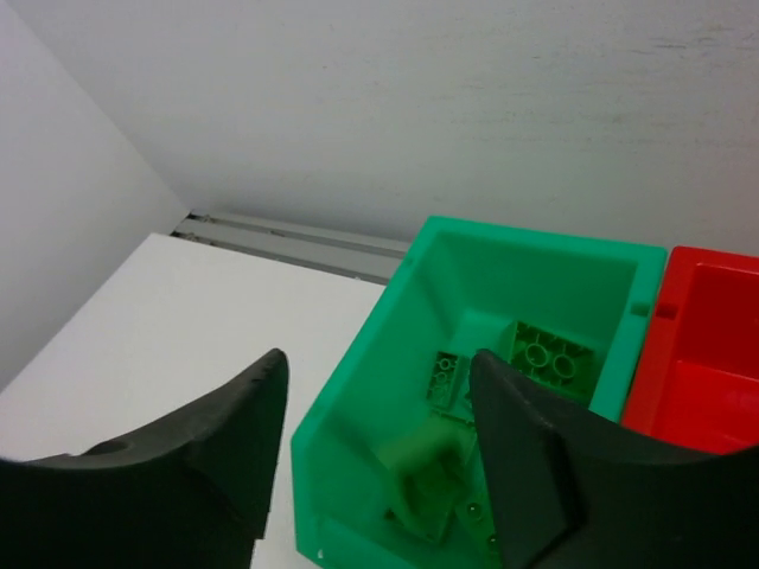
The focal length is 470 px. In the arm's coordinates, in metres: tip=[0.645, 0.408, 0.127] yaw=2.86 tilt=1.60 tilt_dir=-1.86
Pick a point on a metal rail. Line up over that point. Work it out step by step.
Metal rail: at (298, 236)
Spot straight below the gripper: (455, 477)
Gap right in the picture ~ -0.140 m
Gap up in the picture ~ 0.272 m
Picture right, in the arm's axes = (cos(yaw), sin(yaw)) = (cos(2.86), sin(2.86)) = (-0.961, 0.278)
Picture up, in the arm's axes = (-sin(yaw), cos(yaw)) = (-0.278, -0.961)
Move = gap right * picture right + gap up * picture up = -0.140 * (-0.961, 0.278) + 0.272 * (-0.278, -0.961) = (0.059, -0.300) m
Goal = tip + move = (0.645, 0.408) + (0.059, -0.300) = (0.704, 0.108) m
Length of the move = sqrt(0.059**2 + (-0.300)**2) = 0.306 m
Lined up already (within 0.02 m)? 0.306 >= 0.02, so no
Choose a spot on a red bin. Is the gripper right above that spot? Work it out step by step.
Red bin: at (712, 345)
Spot straight below the gripper: (455, 477)
Gap right in the picture ~ 0.128 m
Gap up in the picture ~ 0.043 m
Picture right, in the arm's axes = (cos(yaw), sin(yaw)) = (cos(2.86), sin(2.86)) = (-0.961, 0.278)
Picture up, in the arm's axes = (-sin(yaw), cos(yaw)) = (-0.278, -0.961)
Move = gap right * picture right + gap up * picture up = 0.128 * (-0.961, 0.278) + 0.043 * (-0.278, -0.961) = (-0.135, -0.006) m
Goal = tip + move = (0.645, 0.408) + (-0.135, -0.006) = (0.510, 0.402) m
Length of the move = sqrt((-0.135)**2 + (-0.006)**2) = 0.135 m
Lined up (within 0.02 m)? 0.135 >= 0.02, so no
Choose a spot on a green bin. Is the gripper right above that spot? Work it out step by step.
Green bin: at (535, 255)
Spot straight below the gripper: (455, 477)
Gap right in the picture ~ 0.060 m
Gap up in the picture ~ 0.084 m
Picture right, in the arm's axes = (cos(yaw), sin(yaw)) = (cos(2.86), sin(2.86)) = (-0.961, 0.278)
Picture up, in the arm's axes = (-sin(yaw), cos(yaw)) = (-0.278, -0.961)
Move = gap right * picture right + gap up * picture up = 0.060 * (-0.961, 0.278) + 0.084 * (-0.278, -0.961) = (-0.081, -0.064) m
Goal = tip + move = (0.645, 0.408) + (-0.081, -0.064) = (0.564, 0.344) m
Length of the move = sqrt((-0.081)**2 + (-0.064)**2) = 0.103 m
Lined up (within 0.02 m)? 0.103 >= 0.02, so no
